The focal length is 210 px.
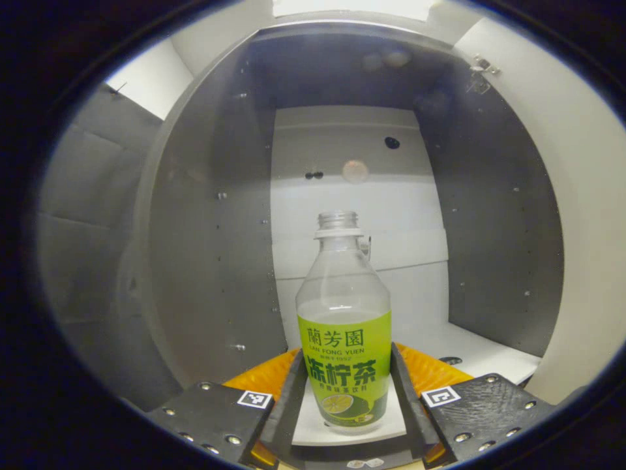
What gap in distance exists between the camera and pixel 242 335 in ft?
0.630

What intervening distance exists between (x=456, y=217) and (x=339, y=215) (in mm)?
361

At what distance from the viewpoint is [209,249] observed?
0.518 ft

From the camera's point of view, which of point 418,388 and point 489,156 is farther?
point 489,156

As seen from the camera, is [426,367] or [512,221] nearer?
[426,367]

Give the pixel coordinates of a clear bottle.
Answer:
(345,339)

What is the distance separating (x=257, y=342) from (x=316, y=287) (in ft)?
0.615

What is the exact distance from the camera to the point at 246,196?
26.5 centimetres

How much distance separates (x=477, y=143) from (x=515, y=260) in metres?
0.231

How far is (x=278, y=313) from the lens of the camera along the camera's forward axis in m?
0.366

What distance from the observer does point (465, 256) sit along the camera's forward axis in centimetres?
32.7

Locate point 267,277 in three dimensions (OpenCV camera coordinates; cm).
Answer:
(-7.8, 8.0, 33.9)

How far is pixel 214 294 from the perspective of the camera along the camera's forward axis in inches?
6.09

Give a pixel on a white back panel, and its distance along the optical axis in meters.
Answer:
(353, 196), 0.414 meters

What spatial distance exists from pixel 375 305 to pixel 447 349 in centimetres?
31.2

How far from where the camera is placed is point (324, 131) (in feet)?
1.436

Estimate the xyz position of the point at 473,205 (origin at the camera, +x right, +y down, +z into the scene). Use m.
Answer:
(0.288, -0.063, 0.292)

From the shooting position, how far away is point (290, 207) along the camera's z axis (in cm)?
41.3

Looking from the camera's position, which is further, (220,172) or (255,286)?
(255,286)

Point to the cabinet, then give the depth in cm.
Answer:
[483,352], 20.0 cm
